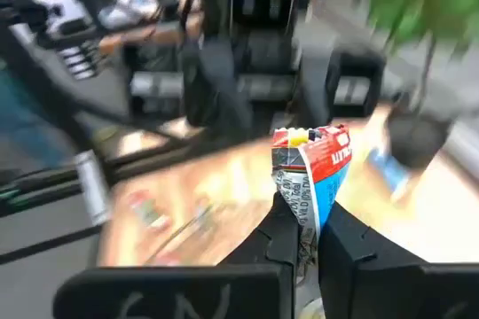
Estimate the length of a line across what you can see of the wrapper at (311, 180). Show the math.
Physical size ≈ 4.3 cm
Opposite edges: (311, 129), (311, 263)
Size in pixels = 263 - 129 = 134 px
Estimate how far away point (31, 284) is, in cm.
146.1
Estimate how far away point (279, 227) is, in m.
0.07
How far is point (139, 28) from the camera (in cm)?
149.9
